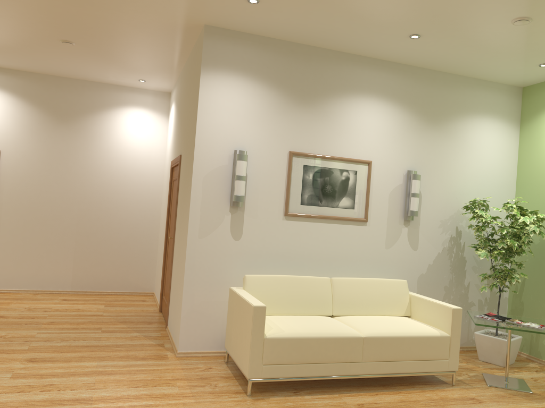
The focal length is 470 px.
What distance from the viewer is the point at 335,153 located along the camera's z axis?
5.22m

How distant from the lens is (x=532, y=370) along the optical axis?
16.9 ft

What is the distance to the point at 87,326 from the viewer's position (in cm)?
553

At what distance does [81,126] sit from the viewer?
24.2ft

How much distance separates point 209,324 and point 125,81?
14.0 feet

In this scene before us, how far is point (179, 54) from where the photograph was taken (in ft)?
18.9

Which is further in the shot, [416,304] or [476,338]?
[476,338]

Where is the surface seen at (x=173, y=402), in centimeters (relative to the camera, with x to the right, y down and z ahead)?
(-76, 152, 361)

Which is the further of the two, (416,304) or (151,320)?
(151,320)

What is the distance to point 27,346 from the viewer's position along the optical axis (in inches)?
184

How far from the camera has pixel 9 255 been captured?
708 cm

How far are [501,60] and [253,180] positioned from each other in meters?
3.00

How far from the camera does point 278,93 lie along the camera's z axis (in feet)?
16.4

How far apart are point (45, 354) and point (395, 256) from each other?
3.80m

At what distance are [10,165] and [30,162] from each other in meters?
0.27

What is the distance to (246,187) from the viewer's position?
4.91 meters

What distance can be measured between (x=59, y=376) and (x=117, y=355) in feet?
2.30

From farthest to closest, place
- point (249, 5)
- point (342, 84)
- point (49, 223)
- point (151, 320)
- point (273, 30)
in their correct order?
point (49, 223), point (151, 320), point (342, 84), point (273, 30), point (249, 5)

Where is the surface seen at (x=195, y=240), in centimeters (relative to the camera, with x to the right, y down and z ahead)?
(-78, 37, 475)

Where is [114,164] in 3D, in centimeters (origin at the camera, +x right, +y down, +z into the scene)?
(-252, -62, 753)

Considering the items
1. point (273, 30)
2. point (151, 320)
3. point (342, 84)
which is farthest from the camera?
point (151, 320)

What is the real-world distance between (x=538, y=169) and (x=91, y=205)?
633 centimetres
